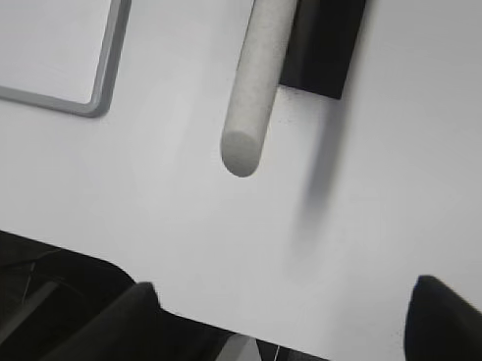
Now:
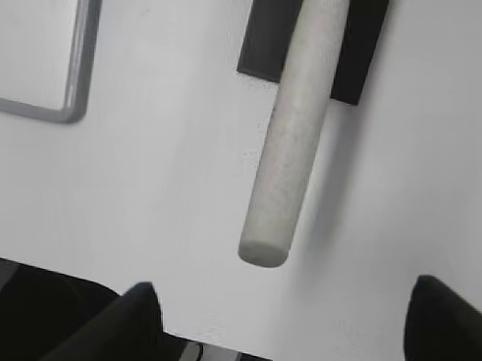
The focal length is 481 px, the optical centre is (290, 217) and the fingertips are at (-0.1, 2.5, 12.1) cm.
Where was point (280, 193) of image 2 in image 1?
[252, 90]
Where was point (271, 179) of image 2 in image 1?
[245, 77]
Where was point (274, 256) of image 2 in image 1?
[248, 152]
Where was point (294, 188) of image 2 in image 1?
[263, 85]
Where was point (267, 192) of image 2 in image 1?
[242, 89]
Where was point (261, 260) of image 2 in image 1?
[239, 162]
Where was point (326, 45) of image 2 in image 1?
out of view
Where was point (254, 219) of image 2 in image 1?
[232, 113]
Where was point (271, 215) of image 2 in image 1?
[245, 107]
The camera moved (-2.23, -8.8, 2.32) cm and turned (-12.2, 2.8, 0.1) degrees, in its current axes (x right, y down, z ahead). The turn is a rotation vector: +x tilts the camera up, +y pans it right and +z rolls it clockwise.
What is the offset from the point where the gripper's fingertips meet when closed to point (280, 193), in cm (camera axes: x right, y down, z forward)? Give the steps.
Same point in image 1: (252, 90)
Lens distortion: small
Without the rotation = (252, 90) rotated by (12.2, -2.8, -0.1) degrees = (224, -29)
Disparity in y = -29 - 193 = -222 px
Pixels from centre = -29 - 217 = -246 px
Depth = (focal length * move down - pixels from centre * move ahead) / disparity = (481 * (-8.8) - (-246) * 2.32) / (-222) = (-4232.8 - (-570.72)) / (-222) = -3662.08 / (-222) = 16.5 cm
Right of the camera = (x - centre x) * depth / focal length = (280 - 290) * 16.5 / 481 = -0.3 cm
Down from the camera = (y - centre y) * depth / focal length = (193 - 217) * 16.5 / 481 = -0.8 cm
From the fingertips = (right, down, depth) - fingertips = (-0.3, -0.8, 16.5) - (-0.1, 2.5, 12.1) = (-0.2, -3.3, 4.4) cm
If I closed now, would that point be between the fingertips? no
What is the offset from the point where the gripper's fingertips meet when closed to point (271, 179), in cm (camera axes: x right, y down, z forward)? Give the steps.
Same point in image 1: (245, 77)
Lens distortion: small
Without the rotation = (245, 77) rotated by (12.2, -2.8, -0.1) degrees = (215, -45)
Disparity in y = -45 - 179 = -224 px
Pixels from centre = -45 - 217 = -262 px
Depth = (focal length * move down - pixels from centre * move ahead) / disparity = (481 * (-8.8) - (-262) * 2.32) / (-224) = (-4232.8 - (-607.84)) / (-224) = -3624.96 / (-224) = 16.2 cm
Right of the camera = (x - centre x) * depth / focal length = (271 - 290) * 16.2 / 481 = -0.6 cm
Down from the camera = (y - centre y) * depth / focal length = (179 - 217) * 16.2 / 481 = -1.3 cm
From the fingertips = (right, down, depth) - fingertips = (-0.6, -1.3, 16.2) - (-0.1, 2.5, 12.1) = (-0.5, -3.8, 4.1) cm
If I closed now, would that point be between the fingertips? no
